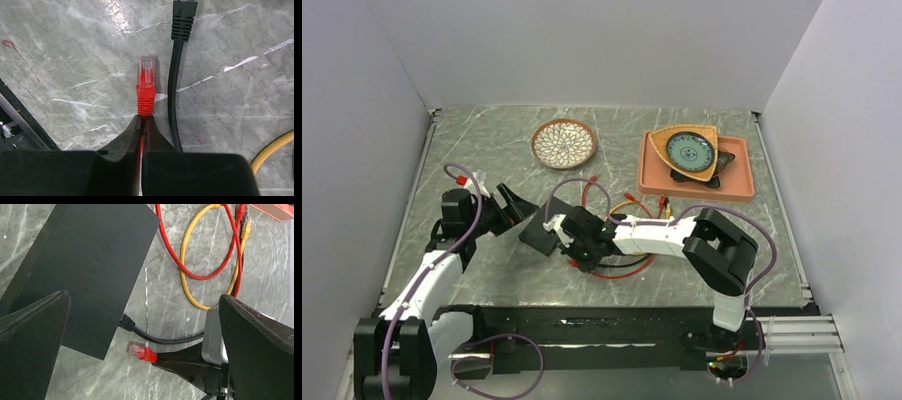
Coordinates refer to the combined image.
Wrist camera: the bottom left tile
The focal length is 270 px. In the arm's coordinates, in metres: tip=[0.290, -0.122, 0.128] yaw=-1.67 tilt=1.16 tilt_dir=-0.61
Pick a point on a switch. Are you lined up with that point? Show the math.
Switch: at (82, 261)
Where the gripper would land if it went straight down: (44, 291)
Error right in the image ≈ 0.020 m
Error up in the image ≈ 0.025 m
Image right, in the arm's axes = (cos(yaw), sin(yaw)) = (cos(-1.67), sin(-1.67)) = (-0.099, -0.995)
Image up, in the arm's axes = (-sin(yaw), cos(yaw)) = (0.995, -0.099)
Move = error right × image right + error up × image up = 0.020 × (-0.099, -0.995) + 0.025 × (0.995, -0.099) = (0.023, -0.022) m
Target = tip + move = (0.290, -0.122) + (0.023, -0.022) = (0.313, -0.144) m
Length of the move = √(0.023² + (-0.022)²) = 0.032 m
Lined up (within 0.02 m)? 0.032 ≥ 0.02, so no
